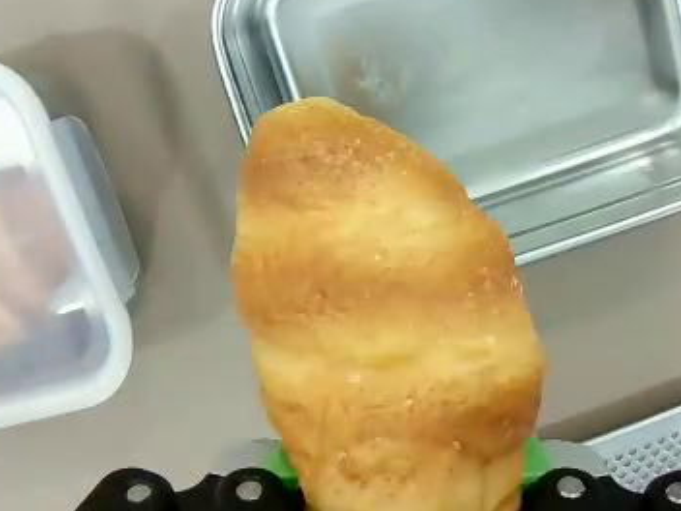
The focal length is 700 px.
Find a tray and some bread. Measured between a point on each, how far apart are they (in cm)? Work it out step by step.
Tray: pixel (678, 432), depth: about 33.8 cm
Bread: pixel (387, 345), depth: about 9.6 cm
Difference across the image: about 17.7 cm
Depth difference = 33.8 - 9.6 = 24.2 cm
Total distance = sqrt(difference across the image^2 + depth difference^2) = sqrt(17.7^2 + 24.2^2) = 30.0 cm
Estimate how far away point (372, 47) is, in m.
0.263
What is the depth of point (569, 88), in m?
0.274
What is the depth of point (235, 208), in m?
0.280
